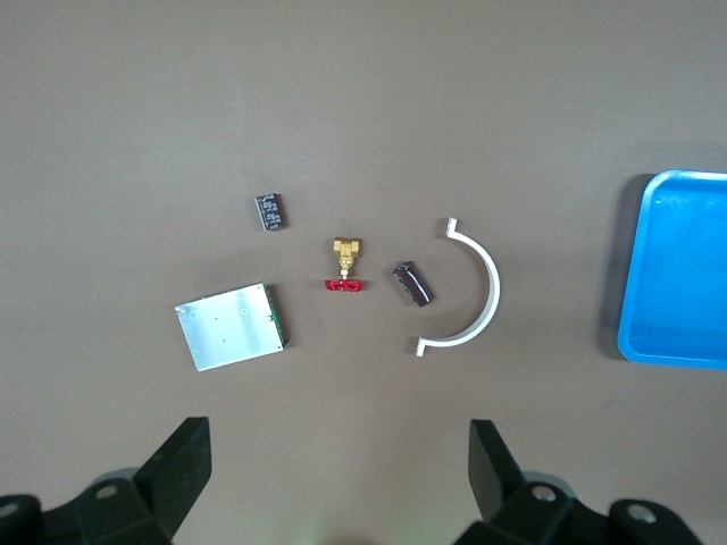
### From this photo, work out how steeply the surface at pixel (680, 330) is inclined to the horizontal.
around 1 degree

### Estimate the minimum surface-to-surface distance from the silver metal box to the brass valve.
around 10.1 cm

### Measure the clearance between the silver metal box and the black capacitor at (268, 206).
around 7.1 cm

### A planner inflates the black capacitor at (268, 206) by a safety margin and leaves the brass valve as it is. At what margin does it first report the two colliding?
around 7.2 cm

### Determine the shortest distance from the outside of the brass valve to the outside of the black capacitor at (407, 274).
around 5.4 cm

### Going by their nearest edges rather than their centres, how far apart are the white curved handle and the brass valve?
around 11.4 cm

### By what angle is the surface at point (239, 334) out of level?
around 1 degree

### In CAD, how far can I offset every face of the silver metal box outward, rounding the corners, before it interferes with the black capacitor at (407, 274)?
around 17.1 cm

